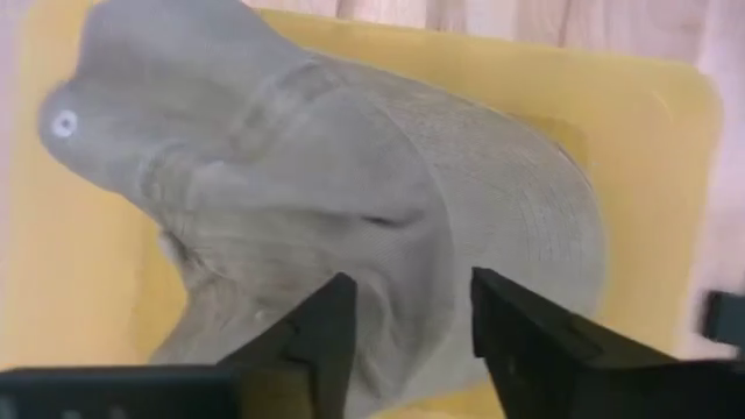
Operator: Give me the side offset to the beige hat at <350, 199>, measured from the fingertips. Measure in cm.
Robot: left: 1.9
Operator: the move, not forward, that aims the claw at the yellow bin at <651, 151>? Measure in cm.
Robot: right: 13.6, up: 1.8
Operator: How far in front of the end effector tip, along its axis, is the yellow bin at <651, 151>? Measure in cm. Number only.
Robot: 10.2
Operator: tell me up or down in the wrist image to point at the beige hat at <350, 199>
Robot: up
